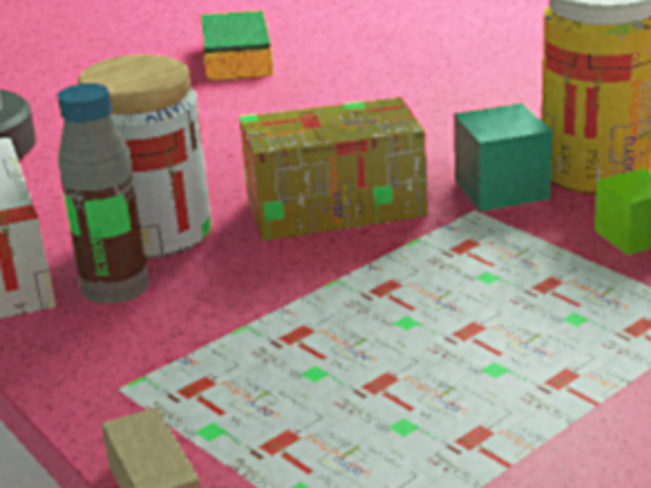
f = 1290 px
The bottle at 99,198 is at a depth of 80.4 centimetres.
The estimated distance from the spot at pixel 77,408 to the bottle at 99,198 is 13.4 centimetres.
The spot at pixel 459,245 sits 87.9 centimetres from the camera.
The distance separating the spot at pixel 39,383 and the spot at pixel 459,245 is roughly 28.9 centimetres.
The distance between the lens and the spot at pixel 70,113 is 78.5 centimetres.
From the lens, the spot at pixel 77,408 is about 74.4 centimetres away.
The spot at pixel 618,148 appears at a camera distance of 90.8 centimetres.
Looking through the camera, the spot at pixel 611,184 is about 85.9 centimetres away.
